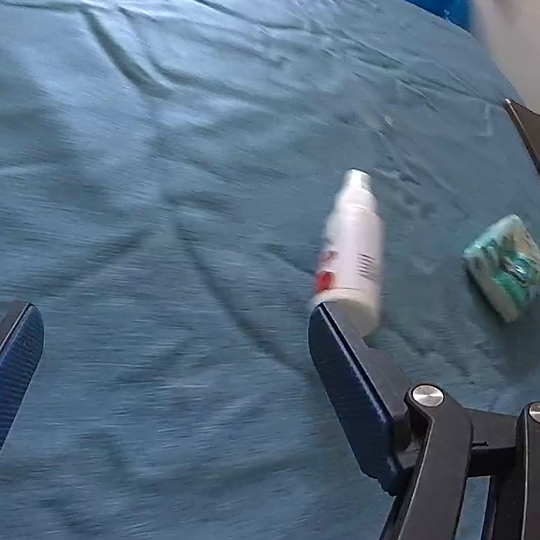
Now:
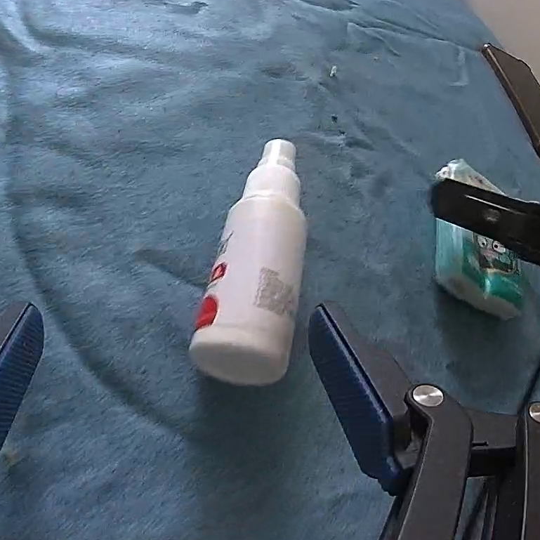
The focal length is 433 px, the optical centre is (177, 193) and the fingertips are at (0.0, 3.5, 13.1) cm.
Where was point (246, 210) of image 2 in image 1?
[342, 216]
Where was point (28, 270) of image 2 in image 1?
[187, 252]
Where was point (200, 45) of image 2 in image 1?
[288, 94]
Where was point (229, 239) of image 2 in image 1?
[335, 235]
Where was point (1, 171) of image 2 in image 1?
[156, 178]
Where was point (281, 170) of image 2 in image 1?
[363, 192]
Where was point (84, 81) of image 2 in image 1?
[208, 114]
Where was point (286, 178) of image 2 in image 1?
[367, 197]
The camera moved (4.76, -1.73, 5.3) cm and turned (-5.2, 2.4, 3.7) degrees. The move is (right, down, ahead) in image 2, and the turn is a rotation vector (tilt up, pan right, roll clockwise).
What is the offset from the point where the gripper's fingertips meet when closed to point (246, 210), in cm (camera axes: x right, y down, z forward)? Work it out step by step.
In image 1: (342, 216)
Lens distortion: too large to triangulate
Estimated depth ≈ 14.2 cm
Right of the camera = (x - centre x) · depth / focal length = (246 - 177) · 14.2 / 433 = 2.3 cm
Down from the camera = (y - centre y) · depth / focal length = (210 - 193) · 14.2 / 433 = 0.6 cm
From the fingertips = (right, down, depth) - fingertips = (2.3, 0.6, 14.2) - (0.0, 3.5, 13.1) = (2.3, -2.9, 1.1) cm
Would the fingertips close on that exact spot? no
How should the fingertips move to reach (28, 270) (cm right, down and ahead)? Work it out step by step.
In image 1: (187, 252)
Lens distortion: small
Corrected for the turn = (187, 252) rotated by (5.2, -2.4, -3.7) degrees = (171, 212)
Shift in x = 171 - 28 = 143 px
Pixels from centre = 171 - 177 = -6 px
Depth = (focal length · move right - pixels from centre · move ahead) / shift = (433 · 4.76 - (-6) · 5.3) / 143 = (2061.08 - (-31.8)) / 143 = 2092.88 / 143 = 14.6 cm
Right of the camera ≈ -5.3 cm
Down from the camera ≈ 2.7 cm
From the fingertips = (right, down, depth) - fingertips = (-5.3, 2.7, 14.6) - (0.0, 3.5, 13.1) = (-5.3, -0.8, 1.5) cm
Would the fingertips close on that exact spot? no
